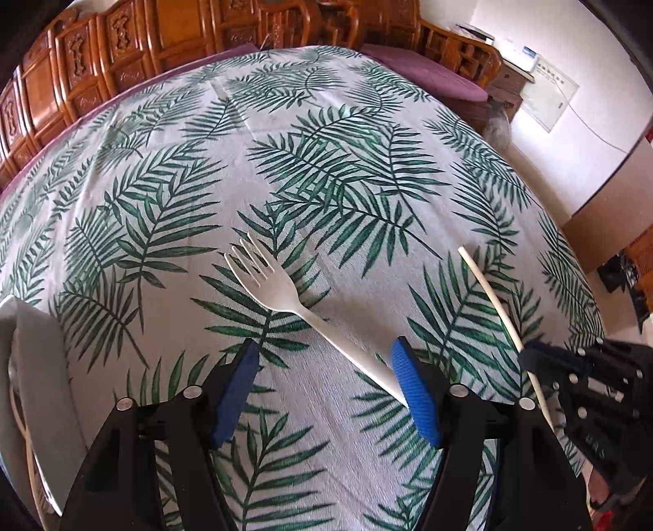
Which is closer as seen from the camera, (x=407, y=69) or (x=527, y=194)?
(x=527, y=194)

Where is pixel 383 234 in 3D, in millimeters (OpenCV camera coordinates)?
(40, -30, 169)

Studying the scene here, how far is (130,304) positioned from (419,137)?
0.308 meters

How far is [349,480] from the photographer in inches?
4.07

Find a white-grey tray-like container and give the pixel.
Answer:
(37, 368)

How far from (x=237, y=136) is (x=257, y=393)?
0.222 metres

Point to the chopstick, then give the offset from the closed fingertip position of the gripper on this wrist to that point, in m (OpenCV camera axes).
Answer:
(490, 293), offset (0.121, -0.023, 0.026)

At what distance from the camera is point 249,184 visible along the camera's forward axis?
0.178 metres

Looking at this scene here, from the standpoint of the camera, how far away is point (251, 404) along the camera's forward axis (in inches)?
4.62

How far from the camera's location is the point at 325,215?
0.172m

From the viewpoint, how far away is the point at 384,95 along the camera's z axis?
274mm

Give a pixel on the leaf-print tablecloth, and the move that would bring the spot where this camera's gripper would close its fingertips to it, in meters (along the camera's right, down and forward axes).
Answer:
[326, 122], offset (0.001, -0.196, 0.094)

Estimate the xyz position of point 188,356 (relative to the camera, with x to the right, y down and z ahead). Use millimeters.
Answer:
(-79, 45, 124)

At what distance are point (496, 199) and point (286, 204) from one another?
207 millimetres

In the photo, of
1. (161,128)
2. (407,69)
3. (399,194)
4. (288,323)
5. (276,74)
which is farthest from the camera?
(407,69)

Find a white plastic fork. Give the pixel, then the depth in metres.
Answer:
(280, 290), 0.143 metres

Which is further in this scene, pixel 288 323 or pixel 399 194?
pixel 399 194

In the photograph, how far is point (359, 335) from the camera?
13.9 cm

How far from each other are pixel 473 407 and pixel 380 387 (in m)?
0.068

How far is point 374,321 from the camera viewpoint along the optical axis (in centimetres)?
14.3

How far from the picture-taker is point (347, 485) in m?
0.102
